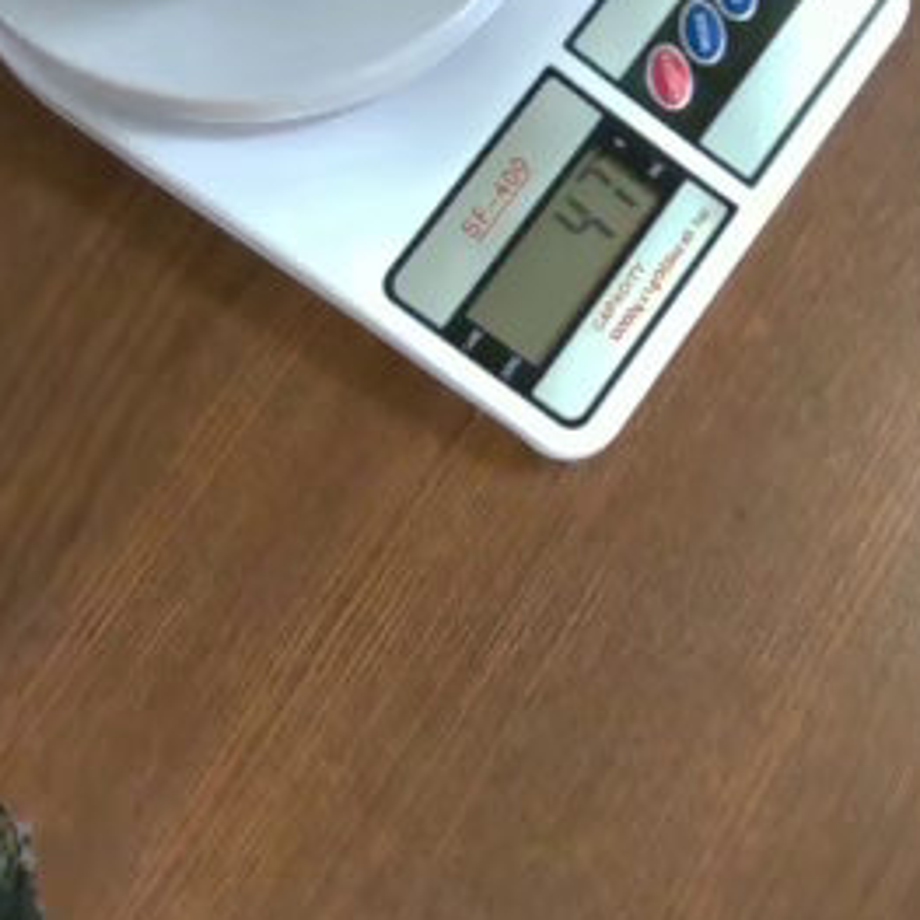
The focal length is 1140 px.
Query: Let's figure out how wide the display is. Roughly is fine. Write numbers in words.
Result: two centimetres
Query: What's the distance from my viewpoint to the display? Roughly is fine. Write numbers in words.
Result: twenty-six centimetres
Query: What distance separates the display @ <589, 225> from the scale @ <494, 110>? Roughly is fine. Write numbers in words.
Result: three centimetres
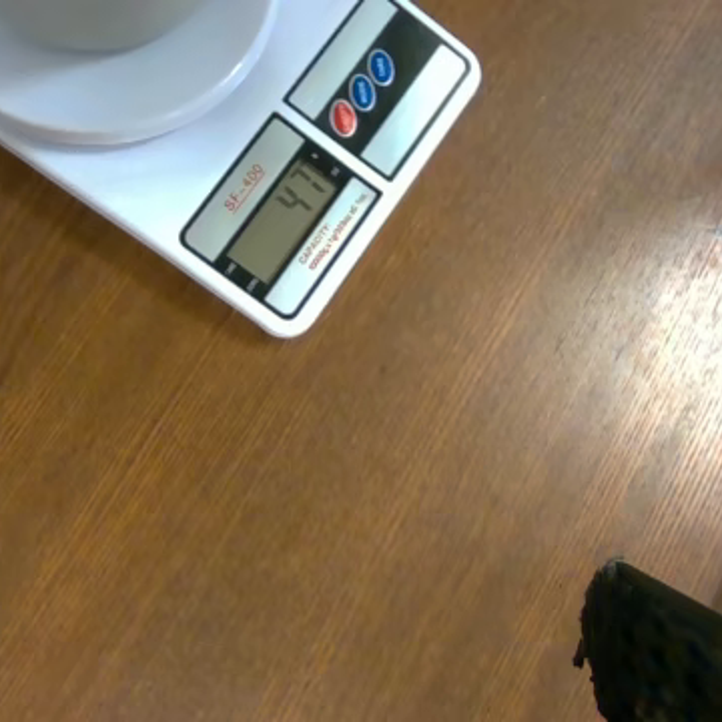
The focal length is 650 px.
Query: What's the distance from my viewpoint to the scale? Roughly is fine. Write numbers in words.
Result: twenty-six centimetres
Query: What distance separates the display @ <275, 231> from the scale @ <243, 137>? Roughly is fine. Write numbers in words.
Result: four centimetres
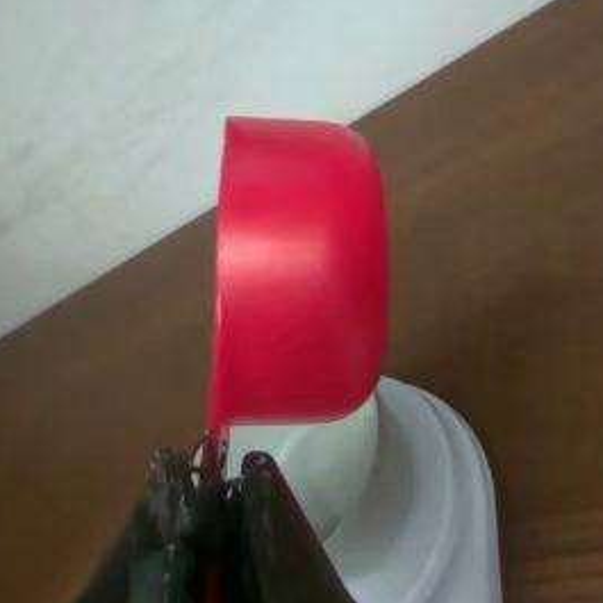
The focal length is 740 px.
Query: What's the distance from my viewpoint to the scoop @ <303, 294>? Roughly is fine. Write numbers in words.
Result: ten centimetres
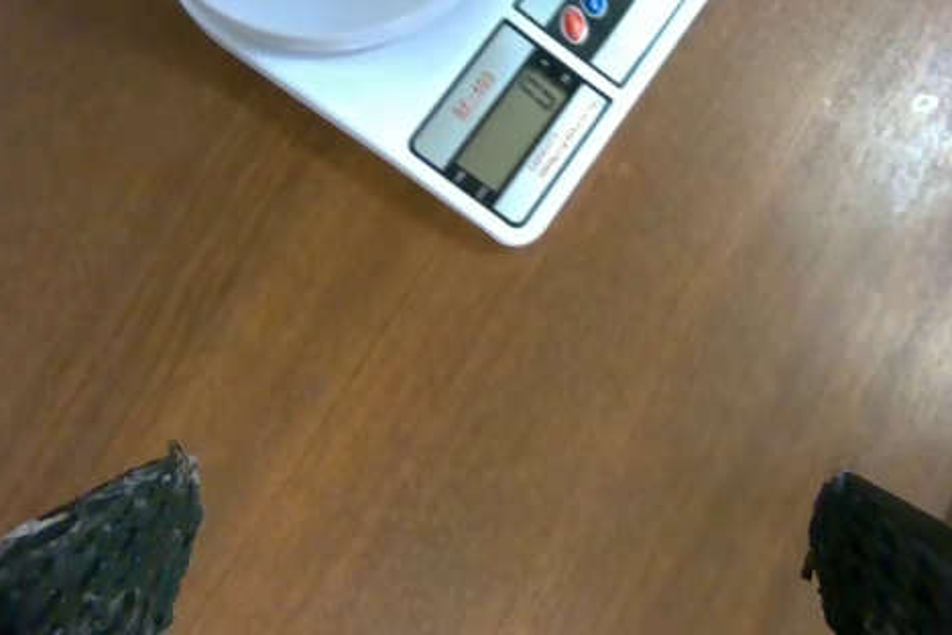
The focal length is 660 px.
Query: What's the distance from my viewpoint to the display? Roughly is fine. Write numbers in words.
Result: twenty-seven centimetres
